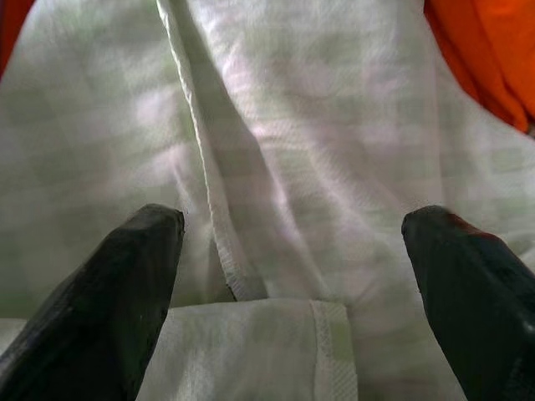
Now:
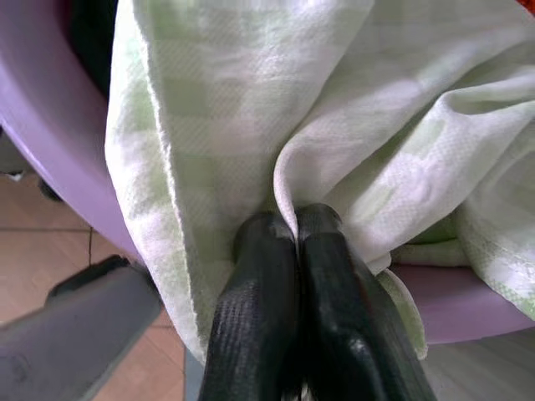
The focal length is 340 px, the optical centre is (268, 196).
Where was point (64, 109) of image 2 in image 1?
out of view
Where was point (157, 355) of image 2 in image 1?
out of view
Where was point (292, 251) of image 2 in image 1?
on the gripper
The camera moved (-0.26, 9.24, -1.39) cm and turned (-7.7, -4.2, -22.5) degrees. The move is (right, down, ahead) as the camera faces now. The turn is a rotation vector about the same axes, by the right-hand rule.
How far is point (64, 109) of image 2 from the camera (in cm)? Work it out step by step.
Match in image 1: out of view, so can't triangulate
Depth by eye ≈ 10.9 cm
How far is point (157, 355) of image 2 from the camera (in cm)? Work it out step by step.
Match in image 1: out of view, so can't triangulate
Depth by eye ≈ 73.2 cm
